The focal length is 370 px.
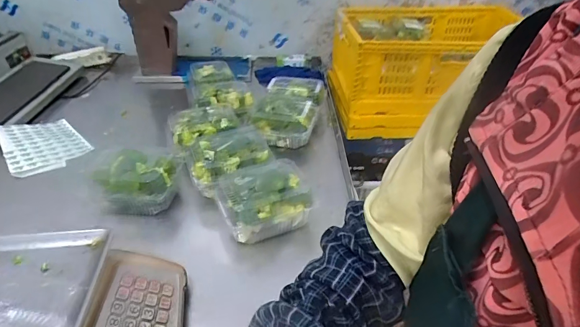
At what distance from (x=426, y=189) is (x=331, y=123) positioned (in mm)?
820

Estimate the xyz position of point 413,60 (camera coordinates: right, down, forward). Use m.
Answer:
(0.362, -0.302, 1.072)

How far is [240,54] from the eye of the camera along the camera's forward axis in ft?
4.697

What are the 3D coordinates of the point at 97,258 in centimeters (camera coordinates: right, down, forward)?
(-26.8, 13.2, 50.8)

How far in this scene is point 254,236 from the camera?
66.0 centimetres

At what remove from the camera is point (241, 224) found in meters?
0.626

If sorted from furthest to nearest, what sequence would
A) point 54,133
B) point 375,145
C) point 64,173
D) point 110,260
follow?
point 375,145 → point 54,133 → point 64,173 → point 110,260

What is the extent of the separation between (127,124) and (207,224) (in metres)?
0.699

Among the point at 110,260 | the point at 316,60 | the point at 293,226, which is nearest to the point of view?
the point at 110,260

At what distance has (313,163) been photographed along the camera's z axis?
1.063 meters

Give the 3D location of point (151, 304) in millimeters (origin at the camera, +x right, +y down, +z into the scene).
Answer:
(-192, 195, 506)

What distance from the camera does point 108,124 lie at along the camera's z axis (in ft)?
4.214

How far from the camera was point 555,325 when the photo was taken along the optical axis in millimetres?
141

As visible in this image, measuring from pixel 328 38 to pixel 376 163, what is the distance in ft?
1.917

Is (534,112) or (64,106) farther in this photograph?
(64,106)

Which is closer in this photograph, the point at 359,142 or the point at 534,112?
the point at 534,112

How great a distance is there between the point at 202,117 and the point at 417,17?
92.0cm

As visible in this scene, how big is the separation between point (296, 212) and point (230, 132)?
0.244m

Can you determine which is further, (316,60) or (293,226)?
(316,60)

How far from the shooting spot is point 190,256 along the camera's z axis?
0.729m

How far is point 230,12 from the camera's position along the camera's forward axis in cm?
117.8

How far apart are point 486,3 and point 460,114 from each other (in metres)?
1.385

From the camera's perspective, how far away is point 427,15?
1.343 metres
